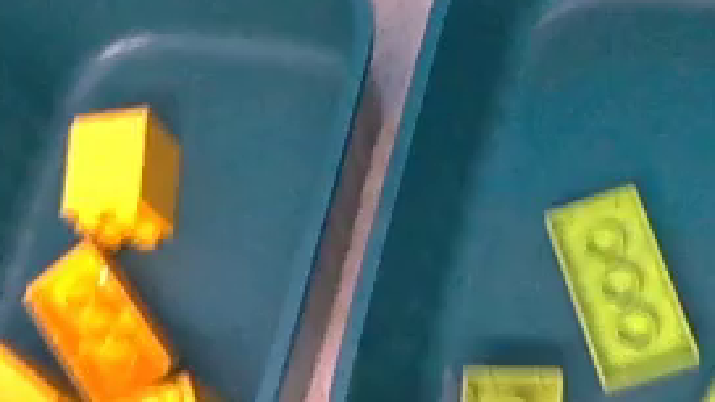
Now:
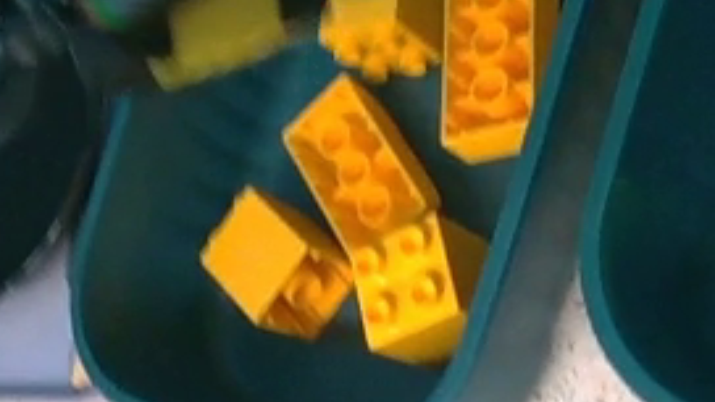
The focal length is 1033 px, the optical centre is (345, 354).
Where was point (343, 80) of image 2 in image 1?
[85, 246]
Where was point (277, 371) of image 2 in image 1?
out of view
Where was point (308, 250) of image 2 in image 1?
out of view
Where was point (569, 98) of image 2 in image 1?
[311, 283]
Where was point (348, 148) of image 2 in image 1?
[92, 309]
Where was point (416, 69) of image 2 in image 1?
[150, 243]
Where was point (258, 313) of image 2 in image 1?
out of view
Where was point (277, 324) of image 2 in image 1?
out of view
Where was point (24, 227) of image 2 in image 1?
out of view
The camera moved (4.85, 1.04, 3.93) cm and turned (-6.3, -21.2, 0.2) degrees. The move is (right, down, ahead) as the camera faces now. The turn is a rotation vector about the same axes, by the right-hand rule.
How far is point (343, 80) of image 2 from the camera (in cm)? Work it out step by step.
Same point in image 1: (85, 246)
Lens distortion: small
Without the rotation = (85, 246) rotated by (6.3, 21.2, -0.2) degrees = (472, 132)
Shift in x = 472 − 343 = 129 px
Pixels from centre = 472 − 345 = 127 px
Depth = (focal length × move right − pixels from centre × move ahead) ÷ shift = (1033 × 4.85 − 127 × 3.93) ÷ 129 = (5010.05 − 499.11) ÷ 129 = 4510.94 ÷ 129 = 35.0 cm
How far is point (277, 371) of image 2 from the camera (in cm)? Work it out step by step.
Same point in image 1: out of view, so can't triangulate
Depth by eye ≈ 37.0 cm
